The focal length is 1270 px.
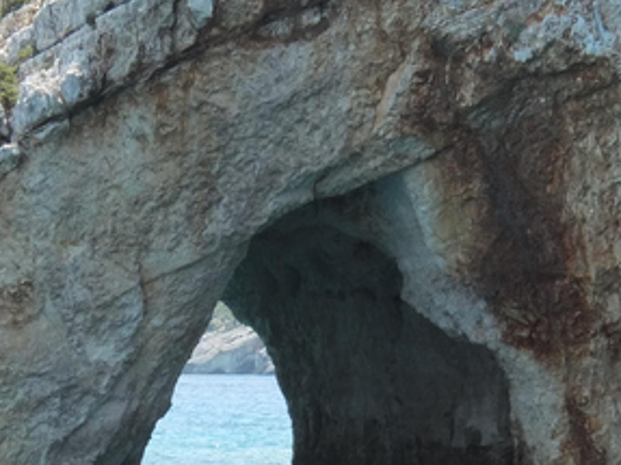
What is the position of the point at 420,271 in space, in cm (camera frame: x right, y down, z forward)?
(198, 71, 2372)

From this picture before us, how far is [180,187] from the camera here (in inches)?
877

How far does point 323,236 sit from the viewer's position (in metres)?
28.8

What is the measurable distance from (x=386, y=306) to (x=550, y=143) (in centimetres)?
823

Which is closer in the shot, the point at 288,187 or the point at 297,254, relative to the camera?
the point at 288,187

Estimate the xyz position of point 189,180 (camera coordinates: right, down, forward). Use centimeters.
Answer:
(-213, -91, 2228)

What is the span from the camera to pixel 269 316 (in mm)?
33086

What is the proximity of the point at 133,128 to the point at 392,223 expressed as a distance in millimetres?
5273

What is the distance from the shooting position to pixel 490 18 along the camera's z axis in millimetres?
21393

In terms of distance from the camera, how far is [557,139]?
859 inches

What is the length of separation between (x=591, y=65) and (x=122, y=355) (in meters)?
9.39

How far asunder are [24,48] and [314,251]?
8849 millimetres

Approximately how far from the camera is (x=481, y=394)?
1083 inches

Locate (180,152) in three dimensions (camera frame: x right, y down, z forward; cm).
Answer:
(-226, -140, 2208)

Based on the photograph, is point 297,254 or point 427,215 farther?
point 297,254

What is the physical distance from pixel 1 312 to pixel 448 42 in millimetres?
9089

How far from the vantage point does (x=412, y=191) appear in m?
22.8

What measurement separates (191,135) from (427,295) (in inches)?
211

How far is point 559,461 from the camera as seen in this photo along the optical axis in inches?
894

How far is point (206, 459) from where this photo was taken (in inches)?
1664

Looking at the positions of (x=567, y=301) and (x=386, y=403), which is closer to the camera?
(x=567, y=301)
